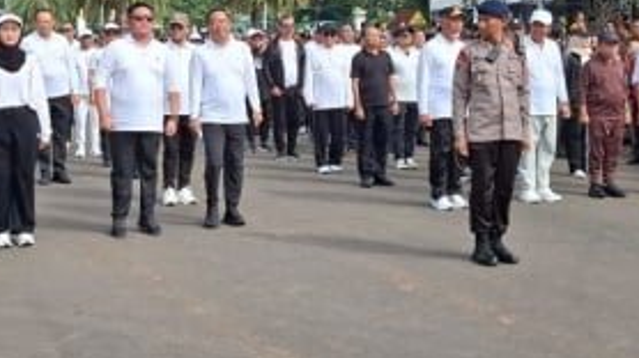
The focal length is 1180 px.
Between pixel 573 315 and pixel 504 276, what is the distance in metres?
1.20

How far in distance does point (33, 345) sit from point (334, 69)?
375 inches

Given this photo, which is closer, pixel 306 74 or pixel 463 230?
pixel 463 230

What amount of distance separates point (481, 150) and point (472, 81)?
1.91 feet

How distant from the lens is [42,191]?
1326 cm

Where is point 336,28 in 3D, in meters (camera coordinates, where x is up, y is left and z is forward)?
(2.12, -0.24, 16.46)

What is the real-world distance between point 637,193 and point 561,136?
3781 millimetres

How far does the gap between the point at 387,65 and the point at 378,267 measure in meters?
6.05

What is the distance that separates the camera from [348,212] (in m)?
11.6

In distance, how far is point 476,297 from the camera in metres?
7.67

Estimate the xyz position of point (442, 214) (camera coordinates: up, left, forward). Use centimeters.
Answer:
(-34, -119, 1149)

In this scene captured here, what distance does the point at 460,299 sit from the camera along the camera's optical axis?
7.60 metres

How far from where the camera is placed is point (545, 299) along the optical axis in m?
7.61

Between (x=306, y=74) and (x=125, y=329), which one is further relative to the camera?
(x=306, y=74)

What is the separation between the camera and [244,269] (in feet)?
28.4

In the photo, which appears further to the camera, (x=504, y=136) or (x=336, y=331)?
(x=504, y=136)

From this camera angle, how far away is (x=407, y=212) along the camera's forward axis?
38.1 ft

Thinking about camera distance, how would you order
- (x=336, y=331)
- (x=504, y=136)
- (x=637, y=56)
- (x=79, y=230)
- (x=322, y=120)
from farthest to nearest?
(x=322, y=120) > (x=637, y=56) > (x=79, y=230) > (x=504, y=136) > (x=336, y=331)

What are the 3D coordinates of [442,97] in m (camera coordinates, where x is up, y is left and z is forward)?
(0.90, -1.35, 12.90)

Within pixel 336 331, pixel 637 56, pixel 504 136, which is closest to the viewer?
pixel 336 331

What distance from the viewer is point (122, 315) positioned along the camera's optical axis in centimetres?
721

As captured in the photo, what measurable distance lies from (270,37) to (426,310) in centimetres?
1330

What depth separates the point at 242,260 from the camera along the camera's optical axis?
9.02 metres
